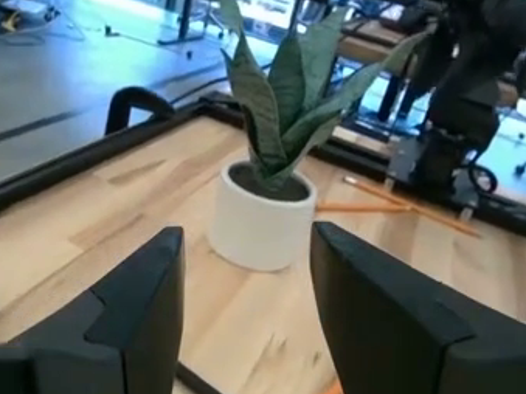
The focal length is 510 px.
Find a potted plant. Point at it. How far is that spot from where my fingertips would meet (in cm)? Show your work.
Where the fingertips would meet: pixel (245, 247), depth ≈ 11.0 cm
Potted plant: pixel (264, 200), depth ≈ 45.0 cm
Ahead = object depth − fingertip depth = 45.0 − 11.0 = 34.0 cm
Right of the fingertips ≈ 4.8 cm
Down from the fingertips ≈ 1.8 cm
Distance = √(ahead² + right² + down²) = √(34.0² + 4.8² + 1.8²) = 34.4 cm
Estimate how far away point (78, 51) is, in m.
4.165
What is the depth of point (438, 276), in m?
0.541
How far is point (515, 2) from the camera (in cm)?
47.9
